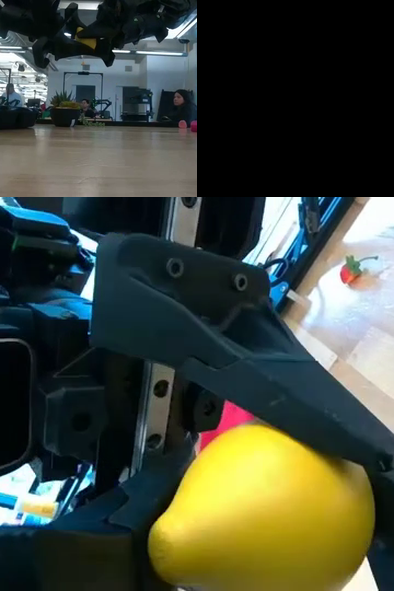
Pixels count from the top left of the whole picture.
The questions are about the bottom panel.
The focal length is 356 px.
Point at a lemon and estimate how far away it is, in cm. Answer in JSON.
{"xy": [264, 509], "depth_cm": 6.8}
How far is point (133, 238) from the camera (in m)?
0.087
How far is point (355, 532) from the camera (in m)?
0.073
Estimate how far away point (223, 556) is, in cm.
6.5
